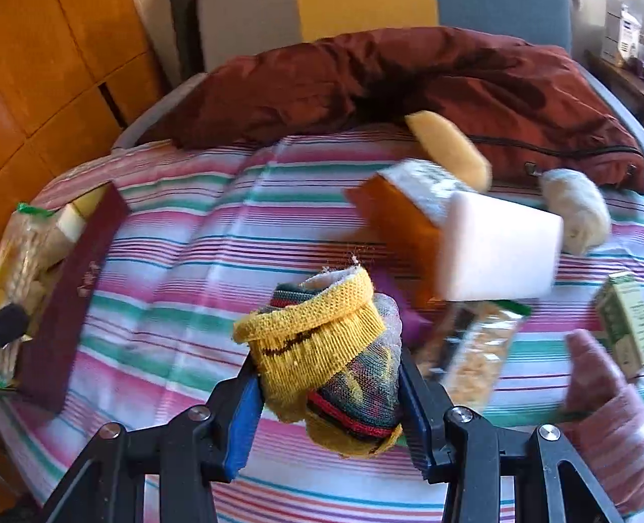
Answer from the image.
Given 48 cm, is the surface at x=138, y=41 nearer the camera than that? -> no
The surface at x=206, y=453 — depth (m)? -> about 0.061 m
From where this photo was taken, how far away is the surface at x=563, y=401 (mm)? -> about 127 mm
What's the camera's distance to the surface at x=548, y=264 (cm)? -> about 15.1 cm
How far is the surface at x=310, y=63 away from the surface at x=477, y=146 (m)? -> about 0.196 m
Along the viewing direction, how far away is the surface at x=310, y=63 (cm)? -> about 29.1 cm
